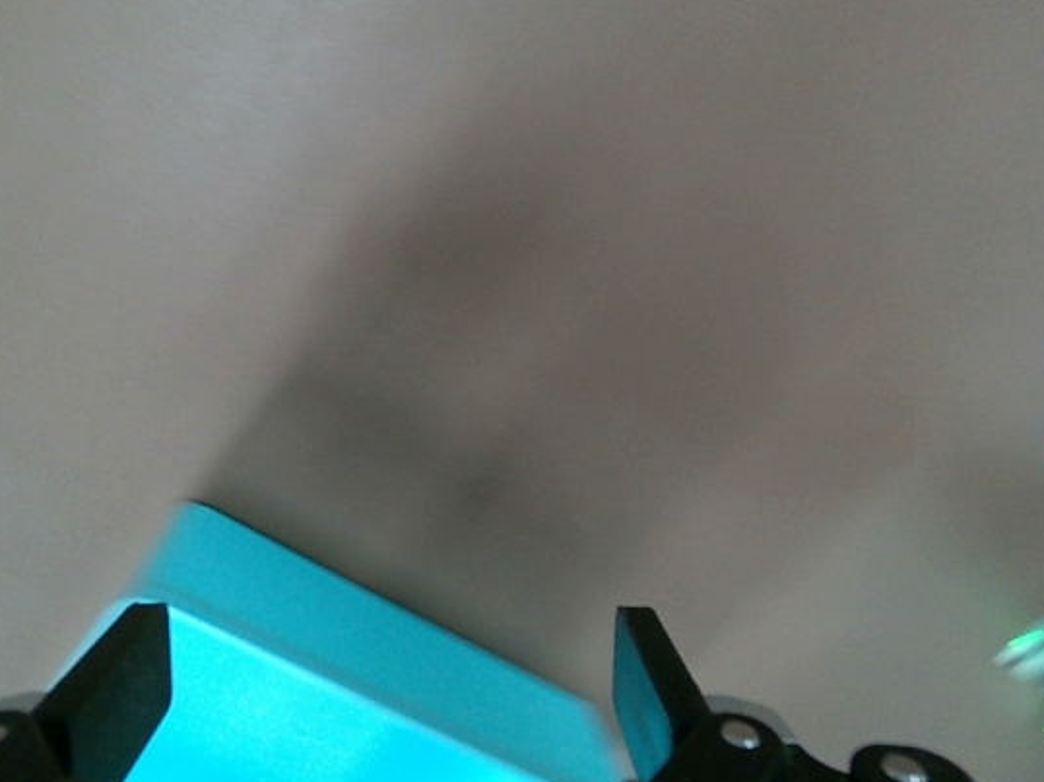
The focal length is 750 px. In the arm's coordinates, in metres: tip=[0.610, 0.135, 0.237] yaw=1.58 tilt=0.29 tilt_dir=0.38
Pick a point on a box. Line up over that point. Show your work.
Box: pixel (381, 687)
Going straight down, the gripper lands at: (371, 300)
Offset right in the picture ≈ -0.006 m
Offset up in the picture ≈ -0.162 m
Picture right, in the arm's axes = (cos(yaw), sin(yaw)) = (cos(1.58), sin(1.58)) = (-0.009, 1.000)
Picture up, in the arm's axes = (-sin(yaw), cos(yaw)) = (-1.000, -0.009)
Move = offset right · picture right + offset up · picture up = -0.006 · (-0.009, 1.000) + (-0.162) · (-1.000, -0.009) = (0.162, -0.005) m
Target = tip + move = (0.610, 0.135) + (0.162, -0.005) = (0.772, 0.130) m
Length of the move = √(0.162² + (-0.005)²) = 0.162 m
Lined up to begin with (within 0.02 m)? 0.162 ≥ 0.02, so no
